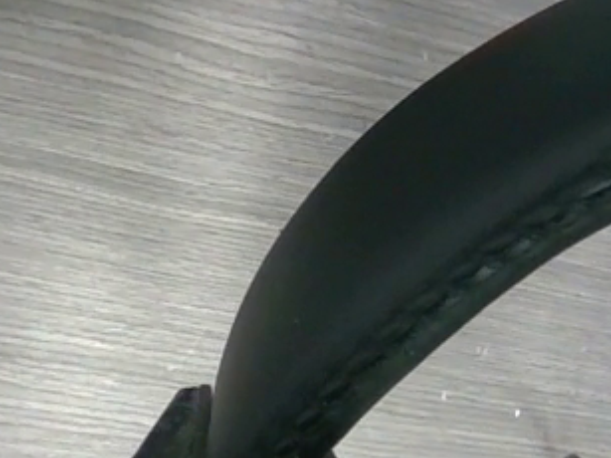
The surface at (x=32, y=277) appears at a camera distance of 11.1 in.
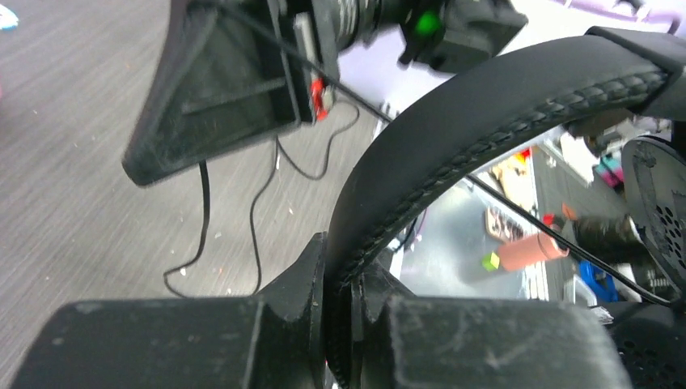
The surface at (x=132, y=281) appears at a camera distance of 15.7 in.
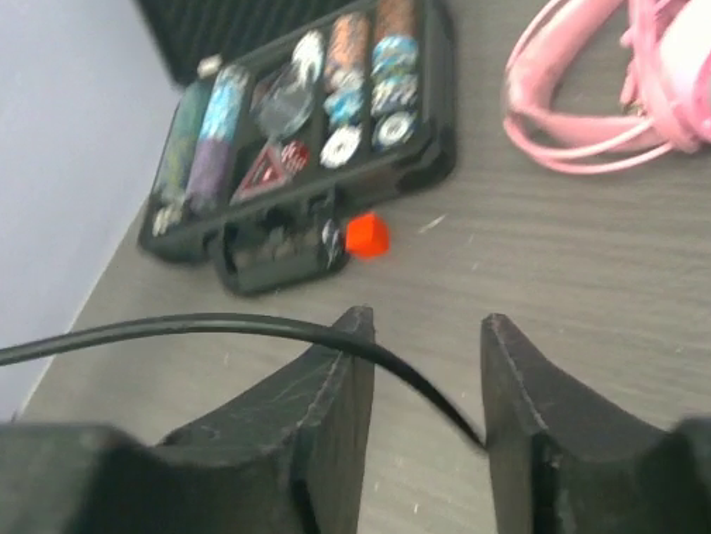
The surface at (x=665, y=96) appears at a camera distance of 13.1 in.
